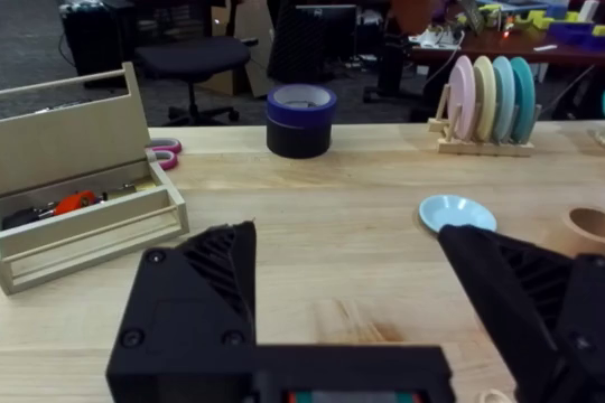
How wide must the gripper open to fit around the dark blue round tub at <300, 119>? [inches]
Roughly 3.5 in
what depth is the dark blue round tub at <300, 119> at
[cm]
Roughly 54.1 cm
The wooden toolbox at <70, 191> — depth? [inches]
Roughly 18.5 in
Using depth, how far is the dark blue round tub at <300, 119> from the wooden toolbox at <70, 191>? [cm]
Roughly 29.9 cm
